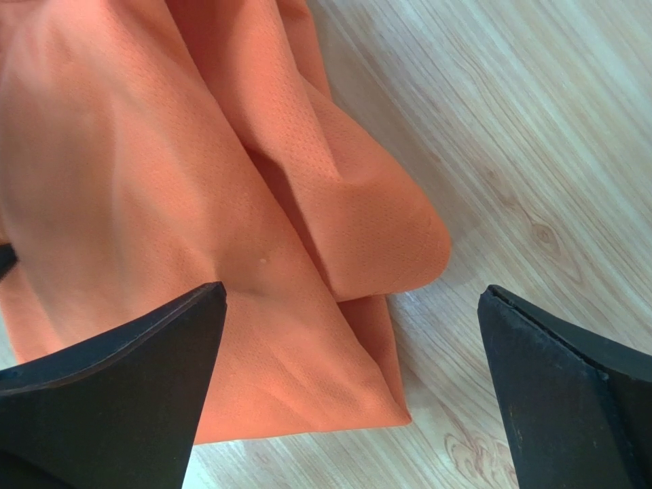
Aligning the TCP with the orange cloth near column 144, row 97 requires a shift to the left.
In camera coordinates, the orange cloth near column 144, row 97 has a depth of 145 mm.
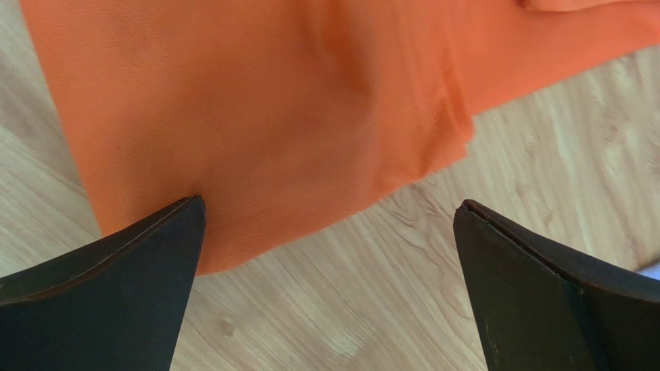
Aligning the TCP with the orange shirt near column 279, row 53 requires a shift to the left.
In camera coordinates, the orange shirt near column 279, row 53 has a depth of 171 mm.
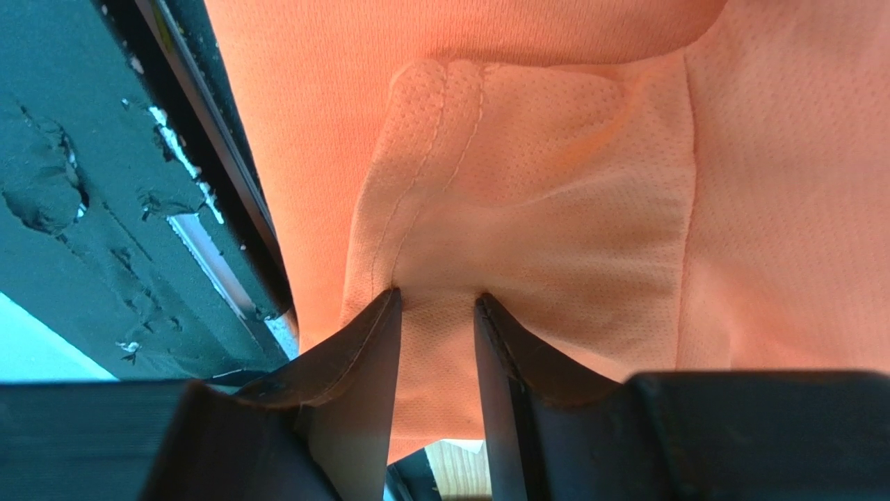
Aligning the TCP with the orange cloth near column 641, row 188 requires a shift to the right.
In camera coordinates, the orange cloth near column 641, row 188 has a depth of 111 mm.
